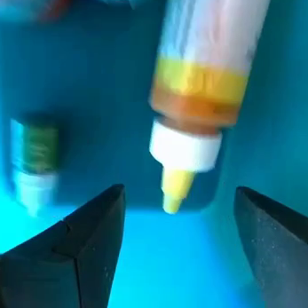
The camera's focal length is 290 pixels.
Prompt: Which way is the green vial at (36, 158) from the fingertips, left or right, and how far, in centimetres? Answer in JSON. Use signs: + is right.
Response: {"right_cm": -6.1}

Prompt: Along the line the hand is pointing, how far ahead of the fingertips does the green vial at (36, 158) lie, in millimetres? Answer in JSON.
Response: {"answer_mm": 12}

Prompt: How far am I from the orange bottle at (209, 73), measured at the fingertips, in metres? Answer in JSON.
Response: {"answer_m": 0.048}

